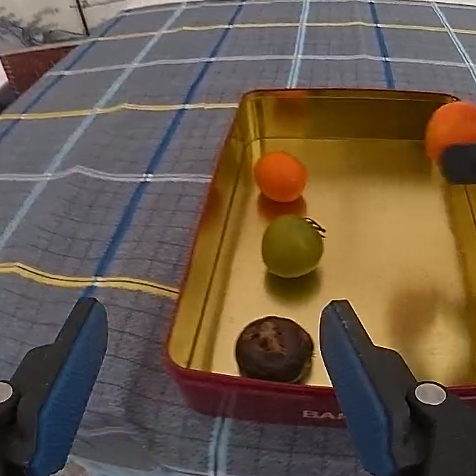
Is the green fruit seen at <292, 246> too wide for a parallel gripper with a 0.07 m stroke?
1) Yes
2) No
2
where is the dark brown fruit seen at <275, 349> relative to the green fruit seen at <292, 246> in camera left/right, up/down, forward/back terms?
1) 0.015 m to the left, then 0.045 m down, then 0.044 m back
2) 0.015 m to the left, then 0.045 m up, then 0.044 m back
1
